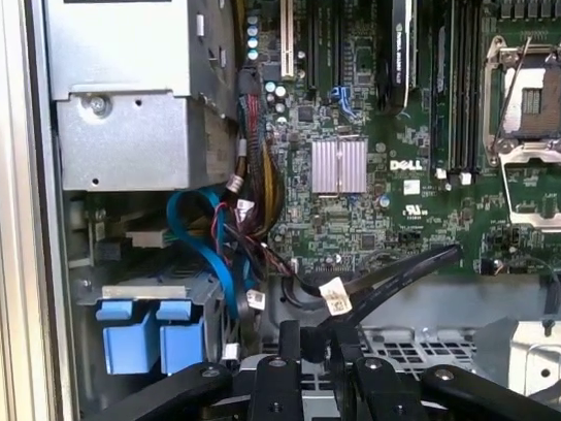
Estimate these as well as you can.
Input: is the spot at pixel (349,52) behind the spot at pixel (407,78) depth-wise
(yes/no)
Output: Yes
Input: Do you think the spot at pixel (97,101) or the spot at pixel (307,161) is closer to the camera? Answer in a sentence.
Output: The nearer one is the spot at pixel (97,101).
Input: Guess how far the spot at pixel (530,167) is from the lens. Answer in a sentence.
Output: It's about 0.327 m away.
Input: Distance from the spot at pixel (307,161) to the spot at pixel (407,78)? Tell me briefly.
Output: Around 0.106 m, point to point.
Input: Camera distance of the spot at pixel (459,70)? Tell me briefly.
Output: Estimated at 0.312 m.
